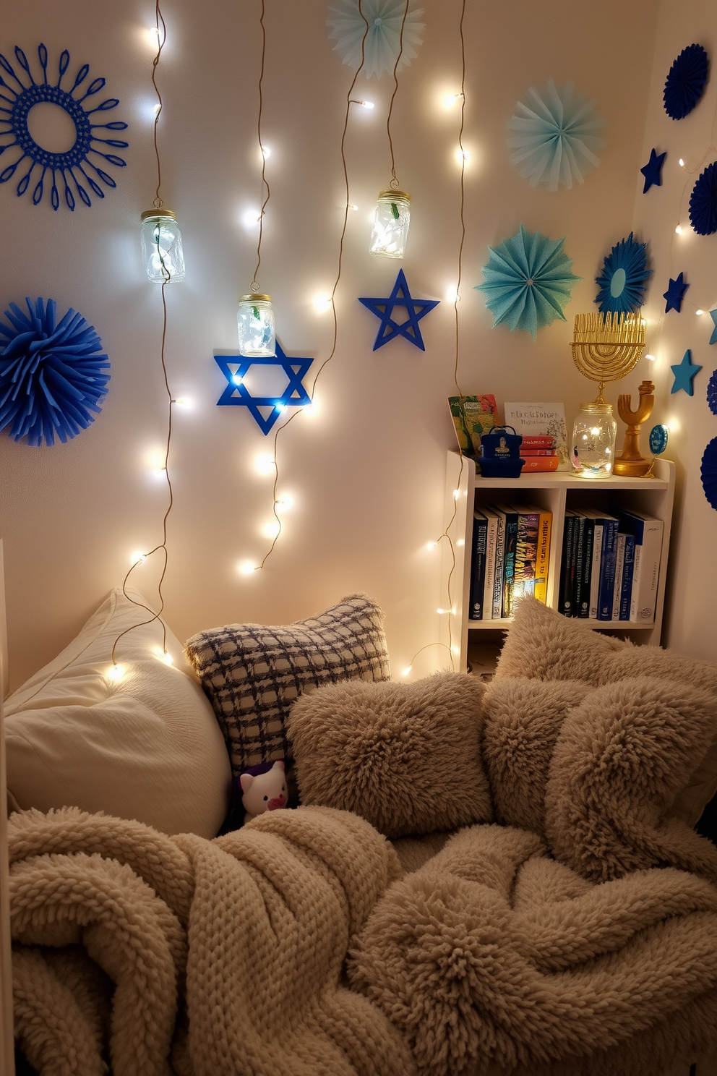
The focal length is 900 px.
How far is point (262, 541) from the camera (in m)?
2.223
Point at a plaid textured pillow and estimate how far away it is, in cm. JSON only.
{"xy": [284, 672], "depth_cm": 184.2}
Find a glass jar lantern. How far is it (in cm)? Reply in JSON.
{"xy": [162, 246], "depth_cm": 196.6}
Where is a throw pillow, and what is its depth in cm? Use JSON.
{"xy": [395, 752], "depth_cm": 169.8}
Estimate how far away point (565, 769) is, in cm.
165.8
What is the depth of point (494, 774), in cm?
176.0
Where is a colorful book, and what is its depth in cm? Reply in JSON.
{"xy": [509, 557], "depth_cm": 211.6}
